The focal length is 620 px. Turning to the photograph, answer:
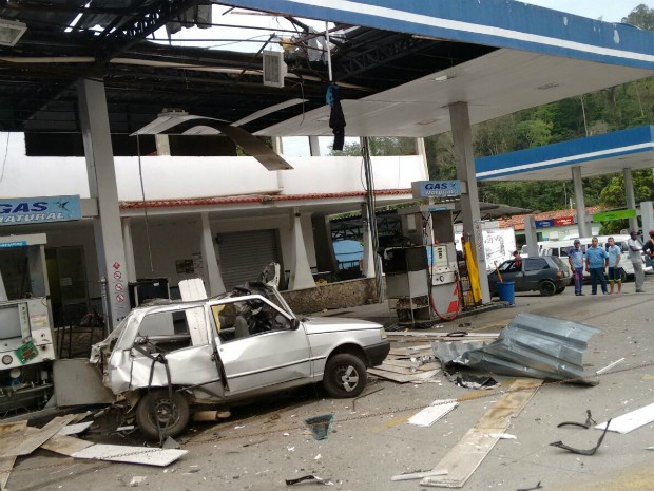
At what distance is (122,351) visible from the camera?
7465 millimetres

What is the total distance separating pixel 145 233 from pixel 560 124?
56.7 meters

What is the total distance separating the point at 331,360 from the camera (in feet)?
27.6

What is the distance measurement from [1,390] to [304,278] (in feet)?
39.8

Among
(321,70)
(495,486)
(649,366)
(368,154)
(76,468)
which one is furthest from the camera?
(368,154)

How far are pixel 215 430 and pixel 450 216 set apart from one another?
9.73 metres

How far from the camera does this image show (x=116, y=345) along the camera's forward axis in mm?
7535

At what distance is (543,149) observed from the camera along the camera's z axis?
2773 centimetres

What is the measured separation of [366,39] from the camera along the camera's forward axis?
13.0 metres

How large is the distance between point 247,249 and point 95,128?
36.3 feet

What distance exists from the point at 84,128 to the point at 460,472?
959 cm

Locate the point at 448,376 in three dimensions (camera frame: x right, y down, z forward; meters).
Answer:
(1.79, 1.92, 9.08)

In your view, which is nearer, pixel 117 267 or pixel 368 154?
pixel 117 267

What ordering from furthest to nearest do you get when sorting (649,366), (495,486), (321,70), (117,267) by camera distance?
(321,70)
(117,267)
(649,366)
(495,486)

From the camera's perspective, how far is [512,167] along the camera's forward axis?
2909cm

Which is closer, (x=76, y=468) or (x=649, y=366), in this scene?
(x=76, y=468)

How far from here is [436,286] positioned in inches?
591

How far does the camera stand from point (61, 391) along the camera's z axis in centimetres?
848

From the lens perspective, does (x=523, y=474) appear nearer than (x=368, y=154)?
Yes

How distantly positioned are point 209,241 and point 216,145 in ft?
17.5

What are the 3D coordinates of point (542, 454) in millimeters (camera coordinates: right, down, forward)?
(2001, 1937, 5730)

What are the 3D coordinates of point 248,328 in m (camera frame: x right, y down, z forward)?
(-1.04, 1.10, 8.15)

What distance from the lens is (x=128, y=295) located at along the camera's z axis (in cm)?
1180
